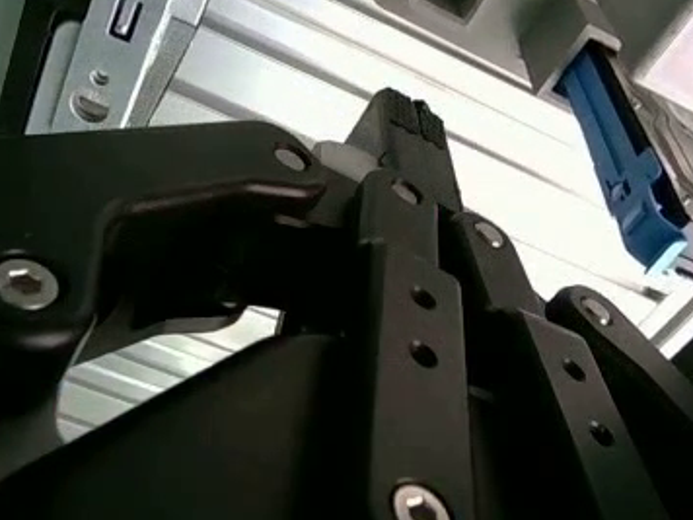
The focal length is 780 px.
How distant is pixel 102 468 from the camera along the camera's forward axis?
66 mm

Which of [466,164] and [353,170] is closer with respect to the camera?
[353,170]

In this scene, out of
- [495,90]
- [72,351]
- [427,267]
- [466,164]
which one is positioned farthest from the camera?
[466,164]

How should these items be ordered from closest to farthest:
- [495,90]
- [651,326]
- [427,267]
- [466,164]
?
[427,267] < [495,90] < [466,164] < [651,326]

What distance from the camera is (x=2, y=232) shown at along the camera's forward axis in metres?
0.077

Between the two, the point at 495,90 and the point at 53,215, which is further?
the point at 495,90

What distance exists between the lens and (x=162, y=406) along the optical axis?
0.245ft

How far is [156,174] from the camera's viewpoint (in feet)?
0.315

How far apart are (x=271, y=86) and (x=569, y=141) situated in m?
0.152

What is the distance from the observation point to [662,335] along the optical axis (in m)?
0.468

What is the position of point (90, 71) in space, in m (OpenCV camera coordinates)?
(-0.062, -0.046, 0.183)

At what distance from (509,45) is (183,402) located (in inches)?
12.19

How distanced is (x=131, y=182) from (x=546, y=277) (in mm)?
378

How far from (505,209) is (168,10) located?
10.68 inches

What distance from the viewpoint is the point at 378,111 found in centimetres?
15.4

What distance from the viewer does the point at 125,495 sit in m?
0.065

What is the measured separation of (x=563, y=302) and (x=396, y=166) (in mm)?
37

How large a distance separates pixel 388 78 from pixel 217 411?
31.0cm

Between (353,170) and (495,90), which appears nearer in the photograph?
(353,170)

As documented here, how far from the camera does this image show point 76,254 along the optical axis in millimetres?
79

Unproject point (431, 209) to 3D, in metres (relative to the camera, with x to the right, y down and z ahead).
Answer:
(0.014, -0.008, 0.125)

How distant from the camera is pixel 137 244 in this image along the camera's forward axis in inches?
3.72

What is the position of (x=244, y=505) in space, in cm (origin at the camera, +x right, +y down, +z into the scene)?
(-0.9, 2.1, 6.9)
